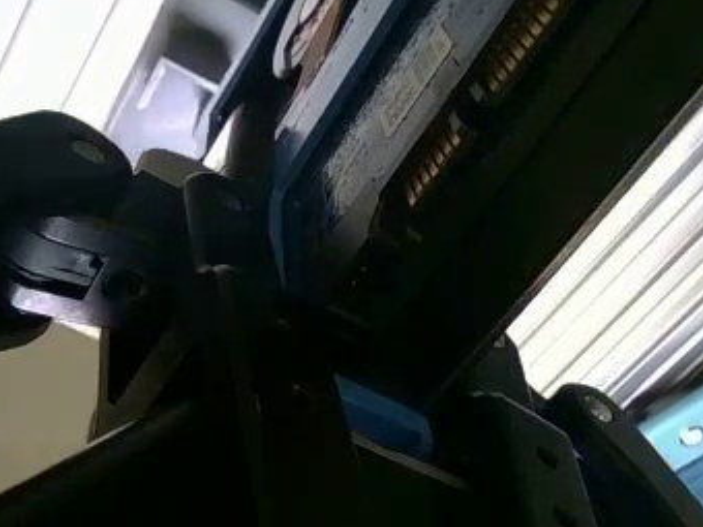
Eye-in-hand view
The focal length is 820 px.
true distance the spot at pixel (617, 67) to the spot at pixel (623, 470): 0.055 meters
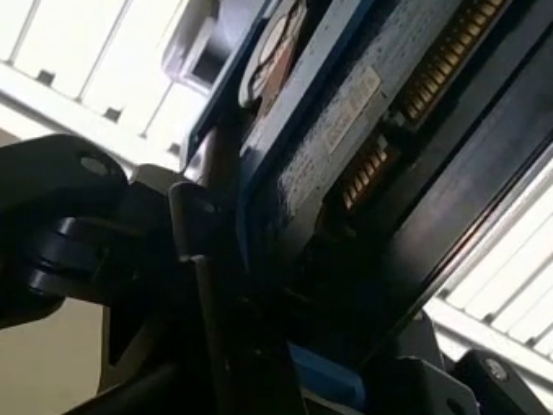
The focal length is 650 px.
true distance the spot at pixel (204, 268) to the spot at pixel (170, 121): 0.271 meters
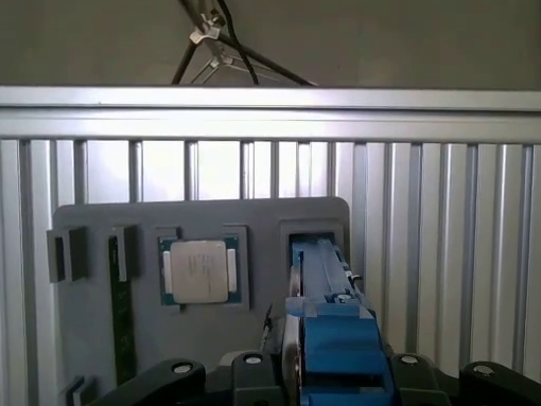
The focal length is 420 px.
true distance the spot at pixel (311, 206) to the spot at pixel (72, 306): 0.181 meters
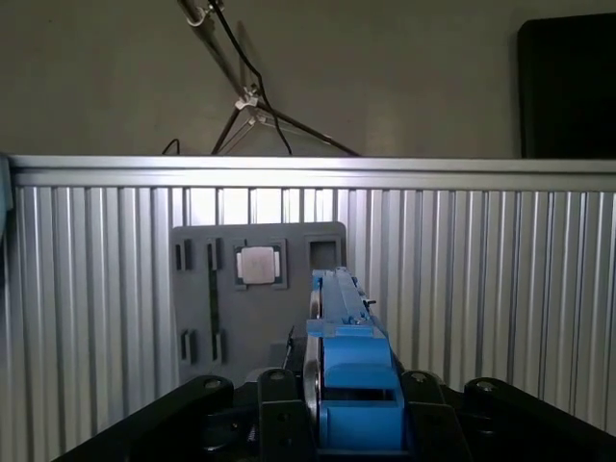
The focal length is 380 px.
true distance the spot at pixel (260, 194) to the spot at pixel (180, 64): 1.044 meters
